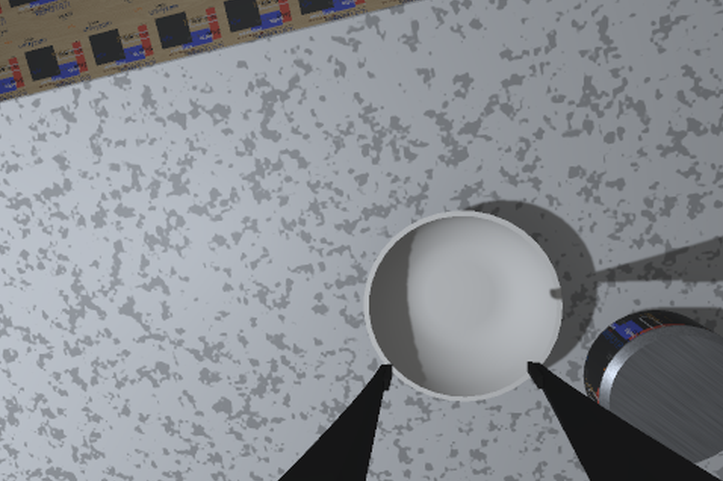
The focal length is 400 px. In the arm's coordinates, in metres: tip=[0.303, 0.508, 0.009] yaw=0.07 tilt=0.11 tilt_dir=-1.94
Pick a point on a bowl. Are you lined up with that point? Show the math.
Bowl: pixel (463, 306)
Where the gripper would land: (454, 288)
Gap right in the image ≈ 0.006 m
Gap up in the image ≈ -0.011 m
Image right, in the arm's axes = (cos(yaw), sin(yaw)) = (cos(0.07), sin(0.07)) = (0.998, 0.070)
Image up, in the arm's axes = (-sin(yaw), cos(yaw)) = (-0.070, 0.998)
Move = gap right × image right + gap up × image up = 0.006 × (0.998, 0.070) + (-0.011) × (-0.070, 0.998) = (0.007, -0.011) m
Target = tip + move = (0.303, 0.508) + (0.007, -0.011) = (0.310, 0.497) m
Length of the move = √(0.007² + (-0.011)²) = 0.013 m
Lined up (within 0.02 m)? 0.013 < 0.02, so yes
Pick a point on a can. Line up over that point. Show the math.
Can: pixel (672, 381)
Where the gripper would land: (454, 288)
Gap right in the image ≈ 0.120 m
Gap up in the image ≈ -0.046 m
Image right, in the arm's axes = (cos(yaw), sin(yaw)) = (cos(0.07), sin(0.07)) = (0.998, 0.070)
Image up, in the arm's axes = (-sin(yaw), cos(yaw)) = (-0.070, 0.998)
Move = gap right × image right + gap up × image up = 0.120 × (0.998, 0.070) + (-0.046) × (-0.070, 0.998) = (0.123, -0.038) m
Target = tip + move = (0.303, 0.508) + (0.123, -0.038) = (0.426, 0.470) m
Length of the move = √(0.123² + (-0.038)²) = 0.129 m
Lined up before moving (within 0.02 m)? 0.129 ≥ 0.02, so no
